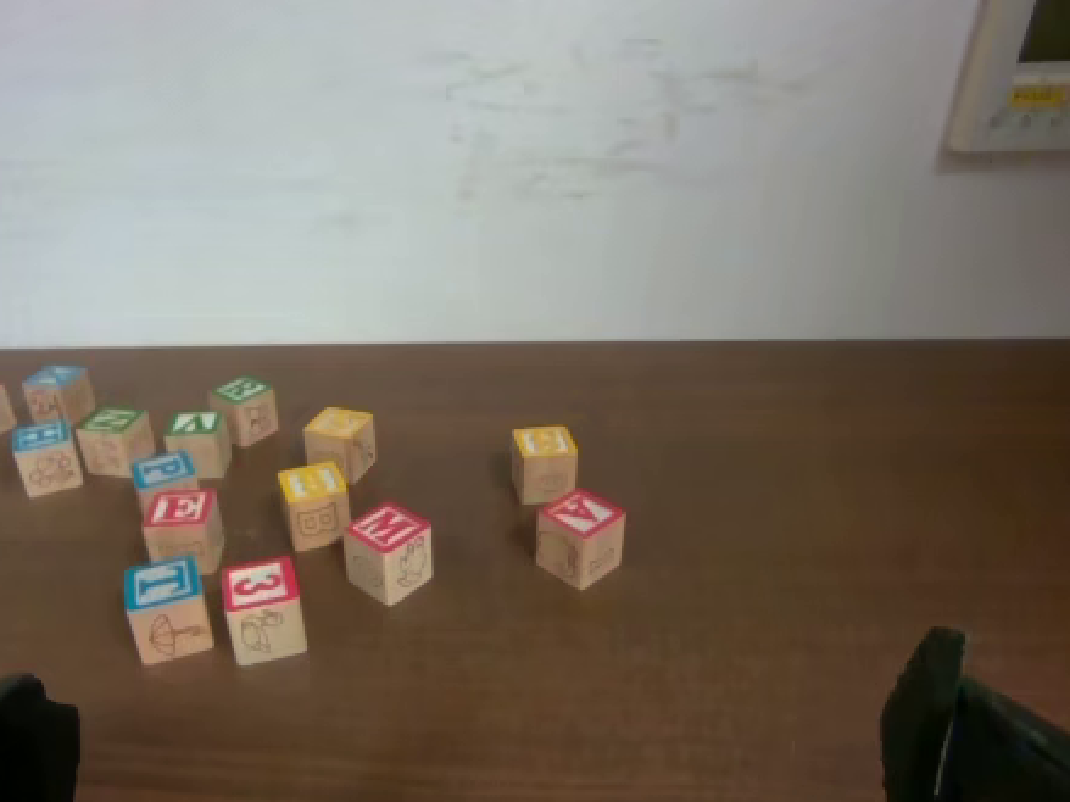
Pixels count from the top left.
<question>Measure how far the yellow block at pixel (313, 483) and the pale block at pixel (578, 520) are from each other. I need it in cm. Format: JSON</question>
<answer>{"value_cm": 13}</answer>
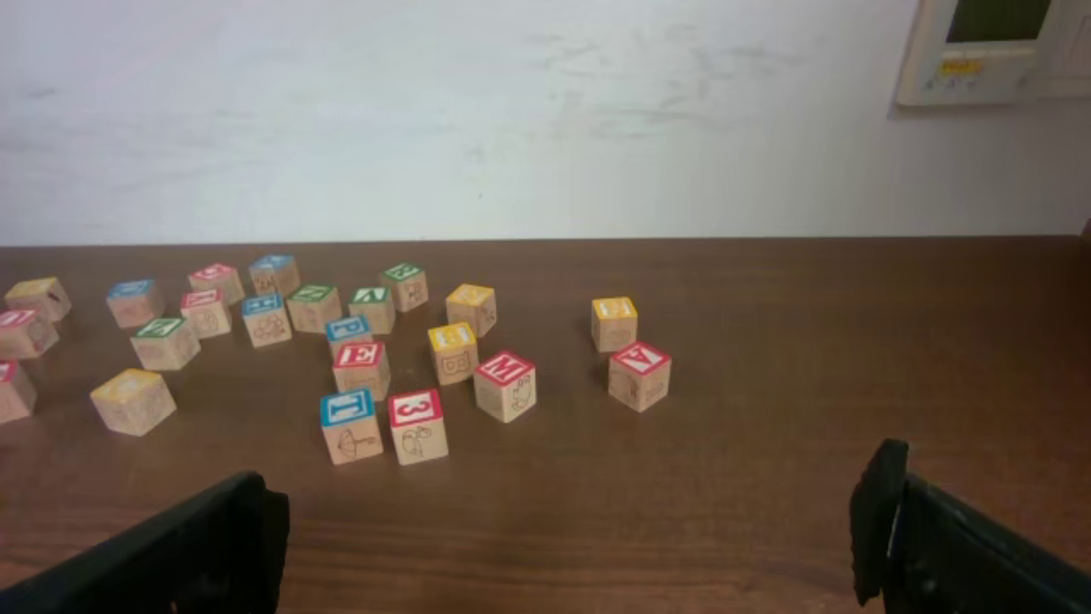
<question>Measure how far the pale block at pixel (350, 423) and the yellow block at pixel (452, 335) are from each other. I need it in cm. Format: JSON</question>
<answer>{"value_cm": 10}</answer>
